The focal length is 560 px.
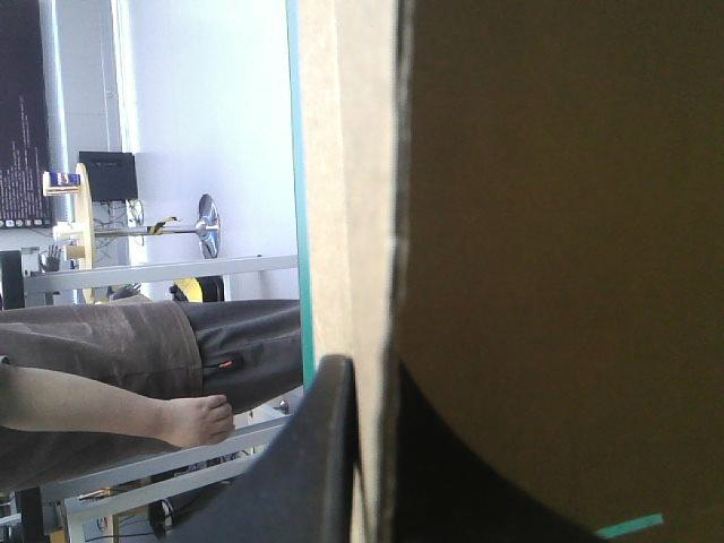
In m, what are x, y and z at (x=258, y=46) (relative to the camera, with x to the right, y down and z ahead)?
(-0.411, -0.817, 2.332)

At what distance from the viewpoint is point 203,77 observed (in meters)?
2.809

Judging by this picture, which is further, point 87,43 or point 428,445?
point 87,43

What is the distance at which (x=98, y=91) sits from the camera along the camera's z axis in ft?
12.215

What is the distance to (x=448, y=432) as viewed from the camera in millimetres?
83

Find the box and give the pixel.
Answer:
(543, 226)

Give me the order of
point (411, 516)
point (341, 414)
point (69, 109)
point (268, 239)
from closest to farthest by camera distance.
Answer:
point (411, 516)
point (341, 414)
point (268, 239)
point (69, 109)

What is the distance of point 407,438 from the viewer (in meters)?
0.081

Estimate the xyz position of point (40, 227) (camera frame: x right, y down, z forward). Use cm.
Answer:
(-192.2, -9.5, 342.4)

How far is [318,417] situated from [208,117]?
2.864 metres

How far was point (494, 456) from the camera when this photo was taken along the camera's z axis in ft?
0.433

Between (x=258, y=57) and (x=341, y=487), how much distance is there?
2438 millimetres

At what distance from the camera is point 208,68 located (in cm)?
275.2

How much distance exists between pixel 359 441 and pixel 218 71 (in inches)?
109.12

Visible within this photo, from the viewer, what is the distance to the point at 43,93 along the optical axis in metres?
3.569

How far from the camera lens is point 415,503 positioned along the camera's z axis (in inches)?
2.55

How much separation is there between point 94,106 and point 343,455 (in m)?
4.105

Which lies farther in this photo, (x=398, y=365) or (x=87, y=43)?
(x=87, y=43)
